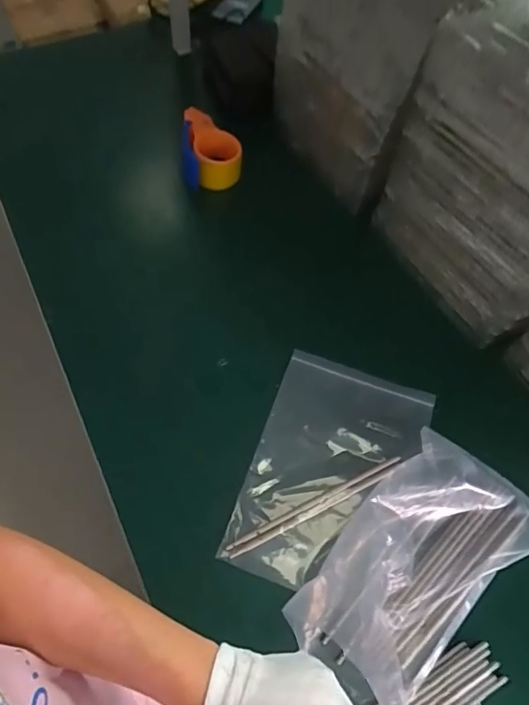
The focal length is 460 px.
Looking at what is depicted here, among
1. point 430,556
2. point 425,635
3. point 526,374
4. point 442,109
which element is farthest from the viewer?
point 526,374

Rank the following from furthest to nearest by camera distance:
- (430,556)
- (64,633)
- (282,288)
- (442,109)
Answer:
1. (282,288)
2. (442,109)
3. (430,556)
4. (64,633)

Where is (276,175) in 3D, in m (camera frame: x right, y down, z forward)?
(0.018, -0.313, 0.859)

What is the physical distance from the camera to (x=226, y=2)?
0.861 metres

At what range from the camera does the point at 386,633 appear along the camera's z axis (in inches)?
18.25

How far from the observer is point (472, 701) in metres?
0.445

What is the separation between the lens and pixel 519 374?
65.1 centimetres

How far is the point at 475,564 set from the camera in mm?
499

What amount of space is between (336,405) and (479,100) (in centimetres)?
37.2

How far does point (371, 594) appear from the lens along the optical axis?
47.6 cm

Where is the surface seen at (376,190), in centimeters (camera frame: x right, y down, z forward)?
(16.7, -24.3, 74.1)

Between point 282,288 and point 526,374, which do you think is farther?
point 282,288

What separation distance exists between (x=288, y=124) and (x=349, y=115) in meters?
0.127

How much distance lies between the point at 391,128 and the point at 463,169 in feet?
0.386

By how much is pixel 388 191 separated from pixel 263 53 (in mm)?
412

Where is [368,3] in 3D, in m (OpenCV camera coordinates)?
(0.123, -0.421, 0.609)

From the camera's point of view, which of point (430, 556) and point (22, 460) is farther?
point (22, 460)

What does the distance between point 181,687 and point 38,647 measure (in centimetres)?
9.1

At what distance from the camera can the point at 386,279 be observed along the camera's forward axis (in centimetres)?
101.2

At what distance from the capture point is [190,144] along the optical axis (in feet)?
2.445

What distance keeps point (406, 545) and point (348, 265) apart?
2.104 ft

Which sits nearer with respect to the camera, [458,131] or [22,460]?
[458,131]

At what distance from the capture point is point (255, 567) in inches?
19.42
